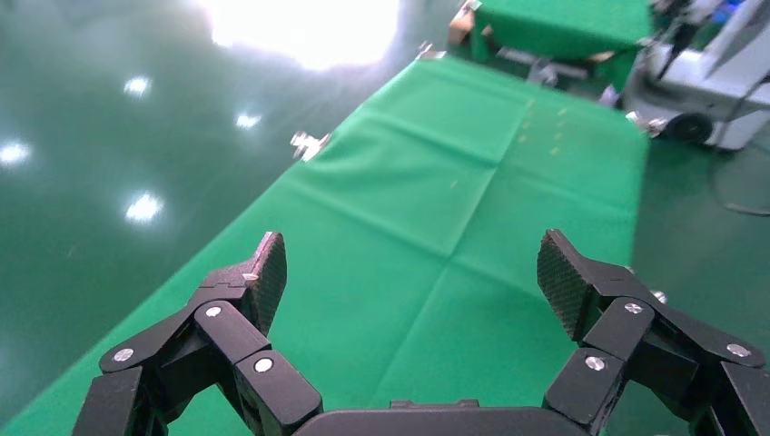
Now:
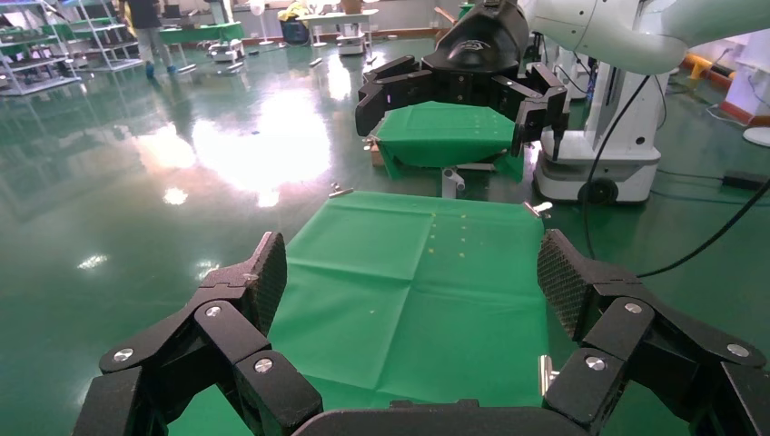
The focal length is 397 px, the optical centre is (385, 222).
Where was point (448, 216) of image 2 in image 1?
[544, 108]
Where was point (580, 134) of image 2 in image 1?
[697, 58]
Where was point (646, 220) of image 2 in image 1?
[731, 171]
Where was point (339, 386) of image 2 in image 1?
[414, 246]
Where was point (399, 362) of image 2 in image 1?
[476, 240]
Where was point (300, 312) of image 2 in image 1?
[380, 166]
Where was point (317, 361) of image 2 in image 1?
[394, 218]
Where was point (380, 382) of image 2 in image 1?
[455, 253]
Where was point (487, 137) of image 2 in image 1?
[602, 30]
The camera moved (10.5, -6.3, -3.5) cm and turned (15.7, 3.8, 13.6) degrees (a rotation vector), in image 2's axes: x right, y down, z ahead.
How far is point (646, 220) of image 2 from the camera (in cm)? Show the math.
Same point in image 1: (731, 171)
Lens distortion: small
With the camera's turn undone = (731, 171) rotated by (-15.7, -3.8, -13.6) degrees = (673, 208)
Parallax in x = 673 - 646 = 27 px
Pixels from centre = 673 - 385 = 288 px
Depth = (focal length * move right - pixels from centre * move ahead) / parallax = (397 * 10.5 - 288 * (-3.5)) / 27 = (4168.5 - (-1008)) / 27 = 5176.5 / 27 = 191.7 cm
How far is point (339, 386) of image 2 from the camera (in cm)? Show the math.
Same point in image 1: (414, 246)
Lens distortion: small
With the camera's turn undone = (414, 246) rotated by (-15.7, -3.8, -13.6) degrees = (407, 354)
Parallax in x = 407 - 339 = 68 px
Pixels from centre = 407 - 385 = 22 px
Depth = (focal length * move right - pixels from centre * move ahead) / parallax = (397 * 10.5 - 22 * (-3.5)) / 68 = (4168.5 - (-77)) / 68 = 4245.5 / 68 = 62.4 cm
